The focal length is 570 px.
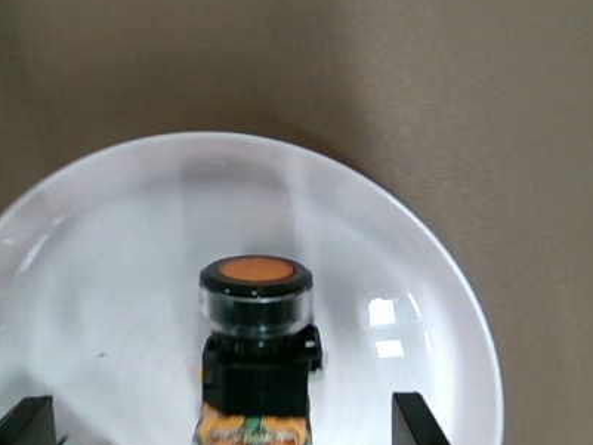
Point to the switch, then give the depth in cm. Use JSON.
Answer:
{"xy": [255, 349], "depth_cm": 16.8}

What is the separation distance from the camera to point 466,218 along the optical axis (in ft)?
0.632

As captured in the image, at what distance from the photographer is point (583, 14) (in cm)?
18.2

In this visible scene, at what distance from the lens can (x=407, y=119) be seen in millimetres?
187

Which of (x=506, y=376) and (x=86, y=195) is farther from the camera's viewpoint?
(x=506, y=376)

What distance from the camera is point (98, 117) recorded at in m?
0.185

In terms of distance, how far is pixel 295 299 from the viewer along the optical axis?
0.541 ft

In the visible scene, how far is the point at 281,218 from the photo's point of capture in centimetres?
18.4

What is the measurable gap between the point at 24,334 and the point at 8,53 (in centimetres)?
9.5

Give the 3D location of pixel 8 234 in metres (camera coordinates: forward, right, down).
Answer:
(0.177, -0.092, 0.004)

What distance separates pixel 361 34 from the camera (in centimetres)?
18.2

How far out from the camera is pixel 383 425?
7.78 inches

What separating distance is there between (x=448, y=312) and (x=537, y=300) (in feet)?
0.112

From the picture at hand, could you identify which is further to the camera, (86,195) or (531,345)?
(531,345)

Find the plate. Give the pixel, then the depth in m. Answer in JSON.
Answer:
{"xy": [404, 268], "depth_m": 0.186}

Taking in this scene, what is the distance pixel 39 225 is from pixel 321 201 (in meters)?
0.091

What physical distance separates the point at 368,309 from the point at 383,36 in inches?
3.48

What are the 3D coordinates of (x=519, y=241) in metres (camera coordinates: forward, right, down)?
(0.194, 0.074, 0.006)
